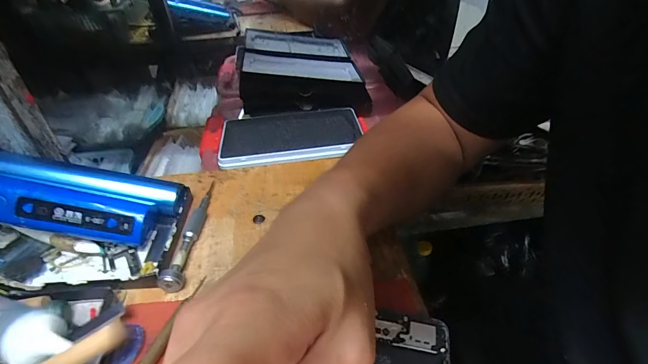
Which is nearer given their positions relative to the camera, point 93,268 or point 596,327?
point 596,327

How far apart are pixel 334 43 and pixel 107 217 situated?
0.482 m

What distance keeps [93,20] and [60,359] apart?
25.06 inches

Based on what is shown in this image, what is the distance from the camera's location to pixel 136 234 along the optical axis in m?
0.279

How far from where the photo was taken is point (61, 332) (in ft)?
0.677

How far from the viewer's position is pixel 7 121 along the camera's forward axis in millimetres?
285

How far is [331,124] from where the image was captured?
1.597 ft

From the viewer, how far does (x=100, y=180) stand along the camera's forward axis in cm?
30.1

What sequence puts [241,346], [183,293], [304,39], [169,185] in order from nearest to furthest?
[241,346] → [183,293] → [169,185] → [304,39]

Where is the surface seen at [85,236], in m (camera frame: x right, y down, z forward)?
(-0.183, 0.042, 0.274)

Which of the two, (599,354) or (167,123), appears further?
(167,123)

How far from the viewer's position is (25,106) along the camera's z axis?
0.291m

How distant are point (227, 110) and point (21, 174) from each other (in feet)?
0.994

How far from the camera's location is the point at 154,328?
24.1 centimetres

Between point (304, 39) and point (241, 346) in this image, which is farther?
point (304, 39)

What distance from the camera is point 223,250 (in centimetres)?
29.7

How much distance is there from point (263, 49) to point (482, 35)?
13.02 inches

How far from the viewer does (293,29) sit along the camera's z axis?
2.415 ft

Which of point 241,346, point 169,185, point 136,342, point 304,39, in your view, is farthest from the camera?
point 304,39

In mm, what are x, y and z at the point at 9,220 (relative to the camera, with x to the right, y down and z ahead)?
(-228, 28, 258)

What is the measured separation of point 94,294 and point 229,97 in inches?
14.66

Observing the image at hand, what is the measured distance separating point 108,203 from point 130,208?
0.016 m

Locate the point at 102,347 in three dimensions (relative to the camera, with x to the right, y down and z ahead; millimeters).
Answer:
(-115, 86, 186)
